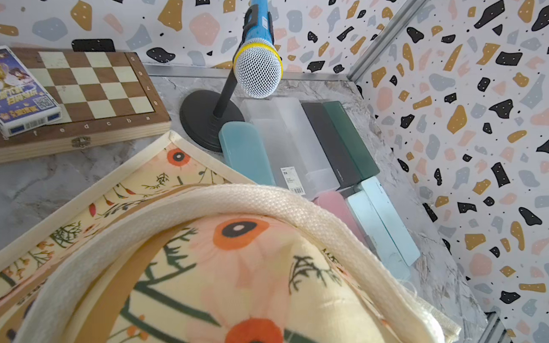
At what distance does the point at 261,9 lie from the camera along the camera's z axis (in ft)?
1.215

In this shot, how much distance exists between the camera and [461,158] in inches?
27.71

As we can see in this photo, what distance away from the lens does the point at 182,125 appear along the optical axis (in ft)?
1.588

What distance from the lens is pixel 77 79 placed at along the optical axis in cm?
40.3

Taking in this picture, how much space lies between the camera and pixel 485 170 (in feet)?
2.192

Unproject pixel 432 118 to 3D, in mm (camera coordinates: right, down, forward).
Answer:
(415, -126, 742)

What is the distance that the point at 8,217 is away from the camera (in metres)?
0.317

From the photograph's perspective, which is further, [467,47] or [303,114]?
[467,47]

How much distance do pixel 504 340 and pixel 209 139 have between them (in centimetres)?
83.0

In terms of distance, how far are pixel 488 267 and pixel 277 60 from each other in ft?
2.459

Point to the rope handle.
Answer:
(196,203)

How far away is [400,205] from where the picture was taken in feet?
2.258

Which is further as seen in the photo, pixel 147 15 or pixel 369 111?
pixel 369 111

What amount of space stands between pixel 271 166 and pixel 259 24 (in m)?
0.221

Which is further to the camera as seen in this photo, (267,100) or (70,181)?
(267,100)

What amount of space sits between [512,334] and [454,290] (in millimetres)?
224

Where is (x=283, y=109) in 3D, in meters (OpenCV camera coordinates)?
(0.020, -0.113, 0.597)

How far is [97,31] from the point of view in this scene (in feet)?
1.503

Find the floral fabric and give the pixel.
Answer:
(240, 295)
